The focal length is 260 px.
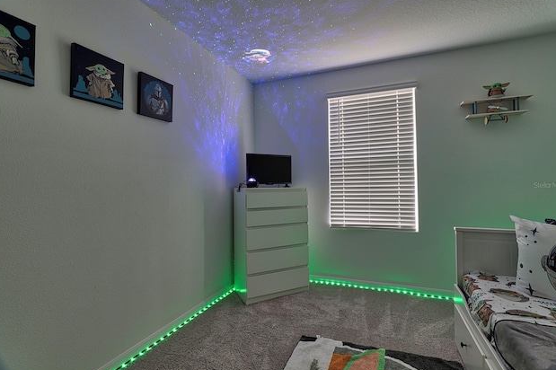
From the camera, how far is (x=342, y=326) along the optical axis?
2.09m

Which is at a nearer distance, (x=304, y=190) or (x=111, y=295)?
(x=111, y=295)

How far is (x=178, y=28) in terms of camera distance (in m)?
2.15

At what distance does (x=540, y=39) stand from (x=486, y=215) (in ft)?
5.33

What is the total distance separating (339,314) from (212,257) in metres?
1.29

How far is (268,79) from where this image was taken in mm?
3256

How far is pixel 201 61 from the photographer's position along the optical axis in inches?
96.3

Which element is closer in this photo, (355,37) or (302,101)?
(355,37)

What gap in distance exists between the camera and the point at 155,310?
194cm

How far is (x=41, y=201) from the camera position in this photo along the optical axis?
52.2 inches

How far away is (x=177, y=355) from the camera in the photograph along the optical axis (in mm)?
1763

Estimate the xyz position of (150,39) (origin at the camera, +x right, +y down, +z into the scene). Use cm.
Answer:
(-93, -106, 192)

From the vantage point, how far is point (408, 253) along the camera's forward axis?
2.74 m

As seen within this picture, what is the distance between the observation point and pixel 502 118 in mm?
2404

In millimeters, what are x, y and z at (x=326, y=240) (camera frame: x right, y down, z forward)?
(565, 643, 3069)

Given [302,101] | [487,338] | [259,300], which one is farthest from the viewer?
[302,101]

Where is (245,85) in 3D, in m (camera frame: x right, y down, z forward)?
(-0.39, -1.21, 3.22)

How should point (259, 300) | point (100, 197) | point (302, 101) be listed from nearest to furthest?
1. point (100, 197)
2. point (259, 300)
3. point (302, 101)

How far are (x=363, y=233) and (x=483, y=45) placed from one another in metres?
2.14

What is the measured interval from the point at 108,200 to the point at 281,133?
2089 millimetres

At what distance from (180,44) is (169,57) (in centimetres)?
20

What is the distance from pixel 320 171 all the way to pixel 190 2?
2.01 meters

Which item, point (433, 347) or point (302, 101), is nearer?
point (433, 347)
